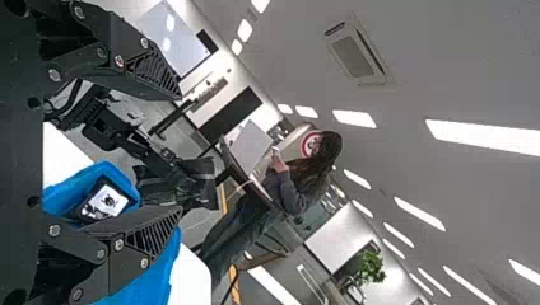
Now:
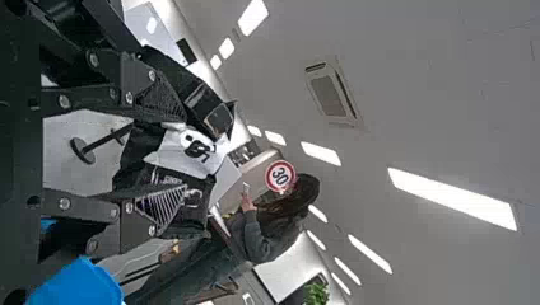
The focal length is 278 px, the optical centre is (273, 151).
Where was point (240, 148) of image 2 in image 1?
[273, 128]
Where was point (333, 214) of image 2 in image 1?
[375, 179]
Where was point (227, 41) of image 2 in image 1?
[244, 23]
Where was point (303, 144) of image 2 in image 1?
[335, 112]
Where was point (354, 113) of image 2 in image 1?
[382, 69]
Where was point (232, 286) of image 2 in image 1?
[282, 250]
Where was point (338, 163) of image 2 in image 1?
[372, 125]
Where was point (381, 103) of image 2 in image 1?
[408, 52]
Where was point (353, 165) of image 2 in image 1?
[388, 124]
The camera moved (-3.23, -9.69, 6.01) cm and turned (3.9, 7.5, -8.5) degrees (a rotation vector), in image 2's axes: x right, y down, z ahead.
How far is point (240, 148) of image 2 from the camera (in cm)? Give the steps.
In image 1: (273, 128)
Lens distortion: small
Corrected for the turn = (273, 128) rotated by (-3.9, -7.5, 8.5) degrees = (239, 144)
Shift in y = 144 - 148 = -4 px, too small to triangulate
Depth by eye ≈ 837.3 cm
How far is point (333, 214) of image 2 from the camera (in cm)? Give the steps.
In image 1: (375, 179)
Lens distortion: small
Corrected for the turn = (375, 179) rotated by (-3.9, -7.5, 8.5) degrees = (330, 209)
Shift in y = 209 - 214 = -5 px, too small to triangulate
Depth by eye ≈ 576.6 cm
